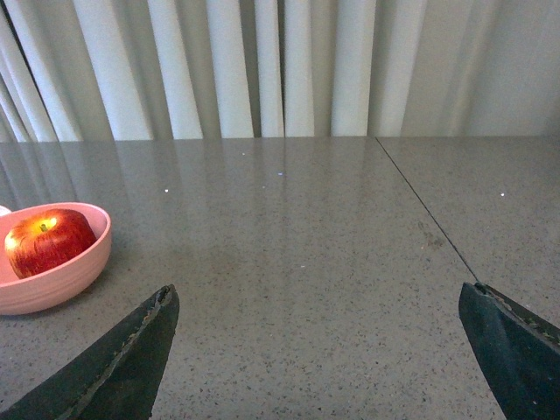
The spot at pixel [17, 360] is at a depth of 26.1 centimetres.
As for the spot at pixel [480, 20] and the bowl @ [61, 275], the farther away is the spot at pixel [480, 20].
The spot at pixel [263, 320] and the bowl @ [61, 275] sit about 16.3 centimetres from each other.
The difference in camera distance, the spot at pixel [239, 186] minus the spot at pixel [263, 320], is 23.0 centimetres.
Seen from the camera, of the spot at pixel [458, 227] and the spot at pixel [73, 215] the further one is the spot at pixel [458, 227].
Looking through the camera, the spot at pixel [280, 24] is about 62.4 centimetres away.
